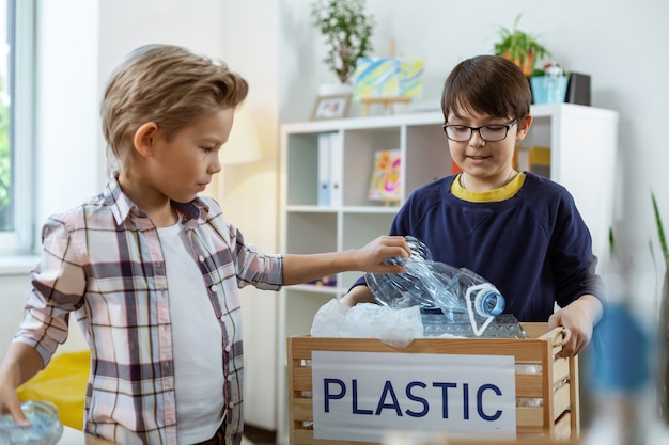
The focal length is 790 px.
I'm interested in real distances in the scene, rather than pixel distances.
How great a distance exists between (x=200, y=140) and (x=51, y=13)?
8.88ft

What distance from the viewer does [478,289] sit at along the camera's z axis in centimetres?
129

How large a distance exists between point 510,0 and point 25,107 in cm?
219

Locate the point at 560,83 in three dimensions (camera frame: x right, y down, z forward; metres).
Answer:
(0.80, -0.49, 2.79)

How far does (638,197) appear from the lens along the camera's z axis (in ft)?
9.46

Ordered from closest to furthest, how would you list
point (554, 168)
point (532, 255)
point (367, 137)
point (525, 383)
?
1. point (525, 383)
2. point (532, 255)
3. point (554, 168)
4. point (367, 137)

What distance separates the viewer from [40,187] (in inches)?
142

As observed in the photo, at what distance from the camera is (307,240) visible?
12.3ft

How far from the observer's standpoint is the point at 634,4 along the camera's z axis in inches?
114

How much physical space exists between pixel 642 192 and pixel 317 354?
2038 millimetres

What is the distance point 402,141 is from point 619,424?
2719 mm

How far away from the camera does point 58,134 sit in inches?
139

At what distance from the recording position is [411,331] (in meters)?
1.17

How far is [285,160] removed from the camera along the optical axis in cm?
364

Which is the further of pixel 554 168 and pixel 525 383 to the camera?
pixel 554 168

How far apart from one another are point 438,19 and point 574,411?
97.8 inches

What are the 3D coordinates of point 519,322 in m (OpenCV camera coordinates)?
(0.32, 0.17, 1.35)

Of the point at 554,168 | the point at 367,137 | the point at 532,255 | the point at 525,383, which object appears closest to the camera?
the point at 525,383

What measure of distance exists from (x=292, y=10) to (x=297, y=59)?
0.23m

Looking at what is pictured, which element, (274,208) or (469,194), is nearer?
(469,194)

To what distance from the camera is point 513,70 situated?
57.0 inches

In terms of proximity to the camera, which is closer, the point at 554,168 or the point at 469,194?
the point at 469,194

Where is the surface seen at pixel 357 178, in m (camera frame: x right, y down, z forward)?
(0.10, -0.19, 3.51)
